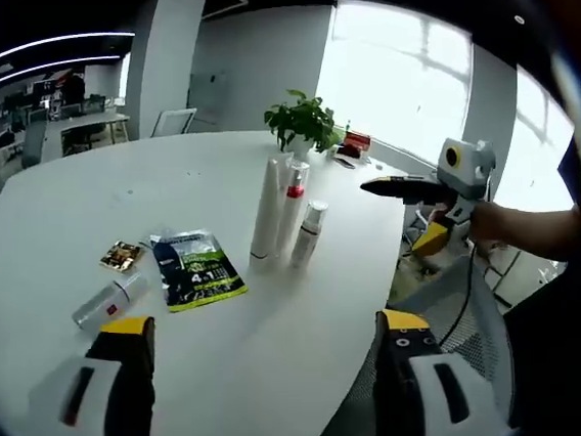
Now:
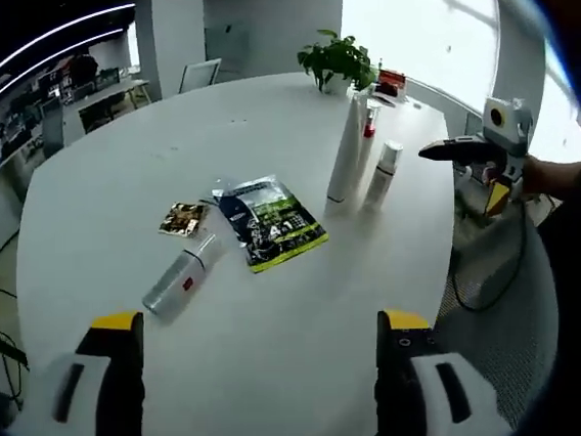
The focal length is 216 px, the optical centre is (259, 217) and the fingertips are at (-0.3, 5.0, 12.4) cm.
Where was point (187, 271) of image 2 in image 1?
[112, 299]
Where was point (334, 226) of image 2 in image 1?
[257, 280]
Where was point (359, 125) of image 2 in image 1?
[278, 186]
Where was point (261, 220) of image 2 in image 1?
[186, 268]
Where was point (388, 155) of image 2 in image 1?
[311, 215]
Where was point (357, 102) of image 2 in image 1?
[275, 164]
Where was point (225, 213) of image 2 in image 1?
[157, 257]
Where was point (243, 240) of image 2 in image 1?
[167, 282]
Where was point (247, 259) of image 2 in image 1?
[166, 299]
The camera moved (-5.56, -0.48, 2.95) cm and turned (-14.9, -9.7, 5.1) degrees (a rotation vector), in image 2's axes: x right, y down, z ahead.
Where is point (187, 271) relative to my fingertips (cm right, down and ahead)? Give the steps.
Match in image 1: (112, 299)
Lens distortion: too large to triangulate
Estimated depth ≈ 22.8 cm
Right of the camera ≈ -8.2 cm
Down from the camera ≈ 6.1 cm
Offset = (right, down, depth) - fingertips = (-8.2, 6.1, 22.8) - (-0.3, 5.0, 12.4) = (-7.9, 1.1, 10.4) cm
Is that point where the fingertips would close? no
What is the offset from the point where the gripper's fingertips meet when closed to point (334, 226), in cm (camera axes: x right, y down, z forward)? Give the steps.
Match in image 1: (257, 280)
Lens distortion: too large to triangulate
Estimated depth ≈ 30.6 cm
Right of the camera ≈ 11.2 cm
Down from the camera ≈ 1.4 cm
Offset = (right, down, depth) - fingertips = (11.2, 1.4, 30.6) - (-0.3, 5.0, 12.4) = (11.5, -3.6, 18.2) cm
Is that point where the fingertips would close? no
